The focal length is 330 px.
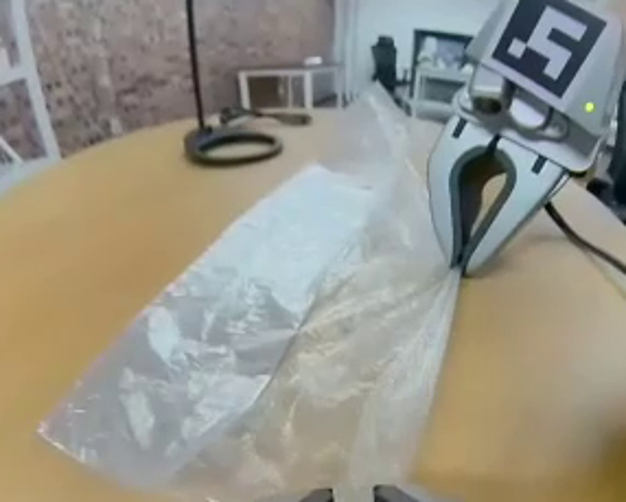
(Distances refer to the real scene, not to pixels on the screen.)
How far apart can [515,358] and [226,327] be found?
0.184 meters

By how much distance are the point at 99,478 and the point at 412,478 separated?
150 millimetres

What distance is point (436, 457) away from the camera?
0.126 m

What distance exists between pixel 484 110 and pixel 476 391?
181mm

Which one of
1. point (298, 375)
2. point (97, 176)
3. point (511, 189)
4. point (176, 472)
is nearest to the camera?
point (176, 472)

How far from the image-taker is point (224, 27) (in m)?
3.074

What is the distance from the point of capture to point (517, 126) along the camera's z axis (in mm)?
193

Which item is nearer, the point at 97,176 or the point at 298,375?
the point at 298,375

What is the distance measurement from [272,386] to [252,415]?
2.0 cm

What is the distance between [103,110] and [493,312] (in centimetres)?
267.6

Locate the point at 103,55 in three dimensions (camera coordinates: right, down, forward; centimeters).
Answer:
(-141.2, -136.5, 200.5)

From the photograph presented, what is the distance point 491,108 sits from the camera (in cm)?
19.8

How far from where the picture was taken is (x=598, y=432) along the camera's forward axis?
0.122 m

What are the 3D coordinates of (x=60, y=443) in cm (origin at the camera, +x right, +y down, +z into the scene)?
(-13.9, 9.4, 13.6)

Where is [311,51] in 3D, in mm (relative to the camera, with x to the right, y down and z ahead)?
(-66, -3052, 4879)

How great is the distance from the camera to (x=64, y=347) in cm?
19.5

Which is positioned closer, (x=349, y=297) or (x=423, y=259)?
(x=349, y=297)

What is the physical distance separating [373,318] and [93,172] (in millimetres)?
537

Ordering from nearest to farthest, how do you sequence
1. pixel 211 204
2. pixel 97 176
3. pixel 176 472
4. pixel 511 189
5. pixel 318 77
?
1. pixel 176 472
2. pixel 511 189
3. pixel 211 204
4. pixel 97 176
5. pixel 318 77

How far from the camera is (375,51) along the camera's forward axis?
5.081 metres

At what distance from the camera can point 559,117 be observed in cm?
17.5

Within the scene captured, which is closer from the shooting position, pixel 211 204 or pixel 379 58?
pixel 211 204

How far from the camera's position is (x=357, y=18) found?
504.4cm
